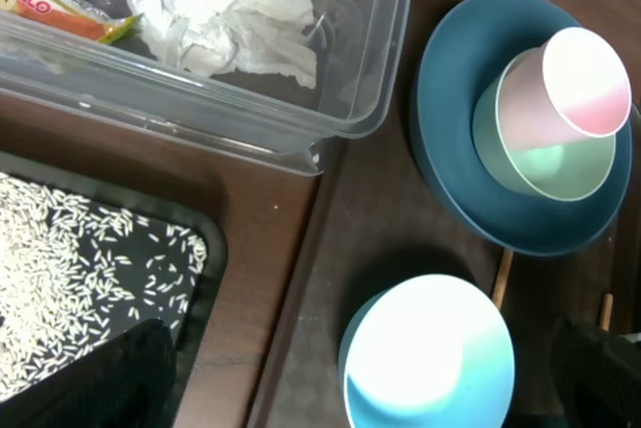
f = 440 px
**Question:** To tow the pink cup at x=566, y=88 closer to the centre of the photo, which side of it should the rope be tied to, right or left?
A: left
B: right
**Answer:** A: left

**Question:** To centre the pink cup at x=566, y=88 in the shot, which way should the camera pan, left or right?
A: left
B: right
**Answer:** B: right

